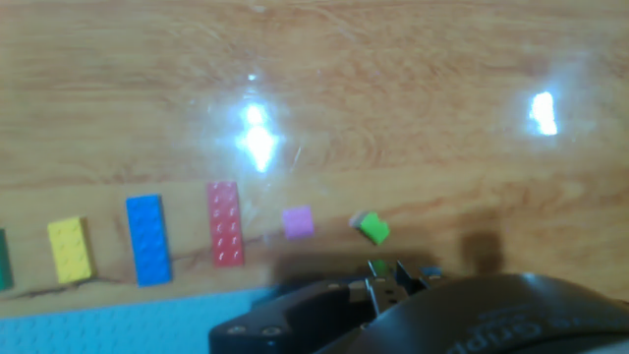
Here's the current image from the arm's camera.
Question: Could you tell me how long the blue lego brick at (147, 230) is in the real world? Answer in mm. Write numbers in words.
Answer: forty-eight millimetres

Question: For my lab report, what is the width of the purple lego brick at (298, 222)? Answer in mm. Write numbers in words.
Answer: fifteen millimetres

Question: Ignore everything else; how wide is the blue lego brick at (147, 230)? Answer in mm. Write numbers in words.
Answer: seventeen millimetres

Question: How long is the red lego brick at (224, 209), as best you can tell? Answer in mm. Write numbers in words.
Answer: forty-five millimetres

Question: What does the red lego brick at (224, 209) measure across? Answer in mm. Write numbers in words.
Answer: fifteen millimetres

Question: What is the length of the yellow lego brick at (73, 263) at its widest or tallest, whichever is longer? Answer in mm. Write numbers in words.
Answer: thirty-two millimetres

